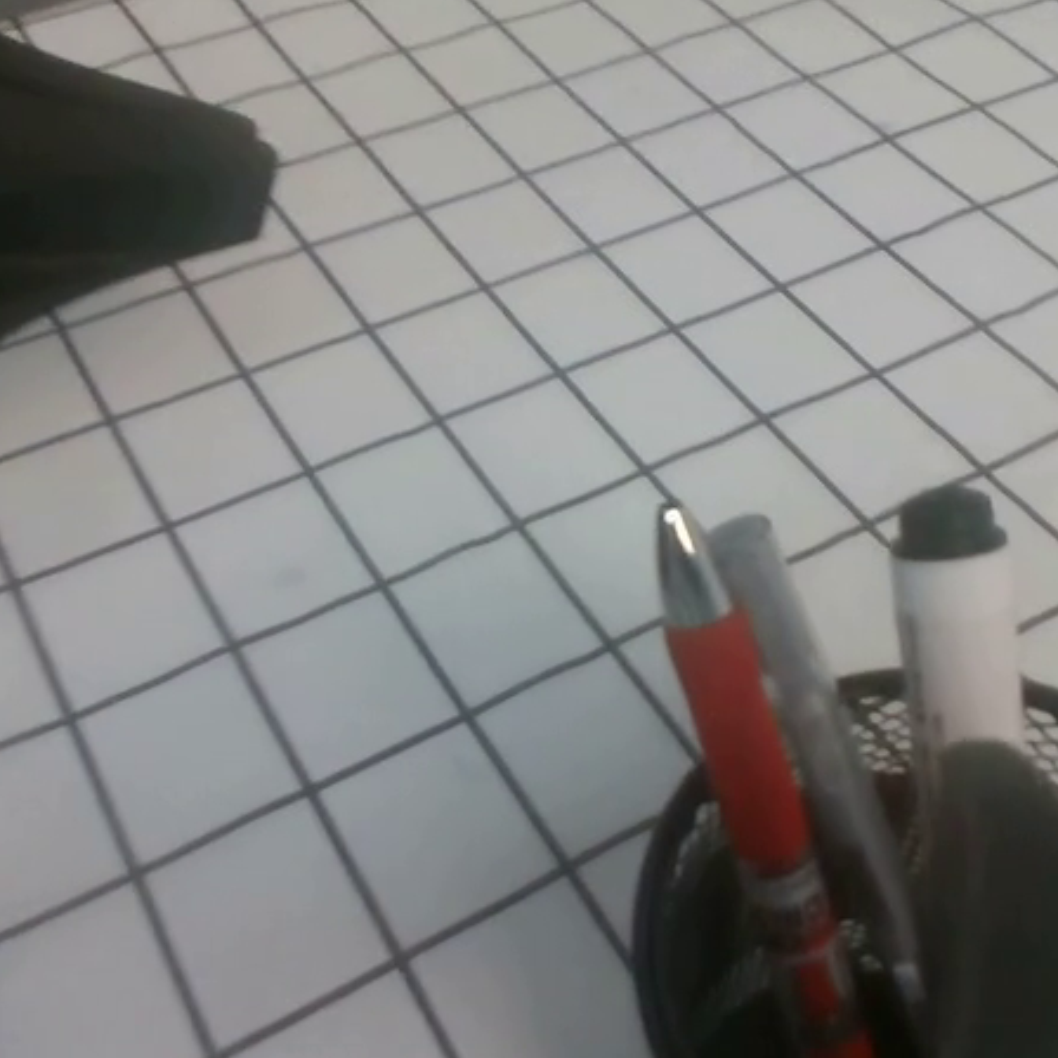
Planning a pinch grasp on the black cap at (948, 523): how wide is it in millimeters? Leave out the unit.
13
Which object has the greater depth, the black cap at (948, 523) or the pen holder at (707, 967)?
pen holder
